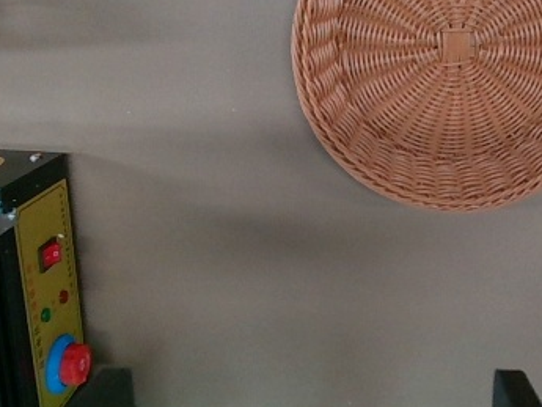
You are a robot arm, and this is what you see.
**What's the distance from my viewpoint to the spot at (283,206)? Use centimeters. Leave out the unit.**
63.1

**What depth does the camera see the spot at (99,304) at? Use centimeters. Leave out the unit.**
70.6

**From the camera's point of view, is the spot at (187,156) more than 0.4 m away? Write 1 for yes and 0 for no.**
1

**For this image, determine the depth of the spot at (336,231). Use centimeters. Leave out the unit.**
63.0

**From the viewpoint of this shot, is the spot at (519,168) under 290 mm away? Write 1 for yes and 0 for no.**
0

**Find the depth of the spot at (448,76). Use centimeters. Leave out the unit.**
54.6

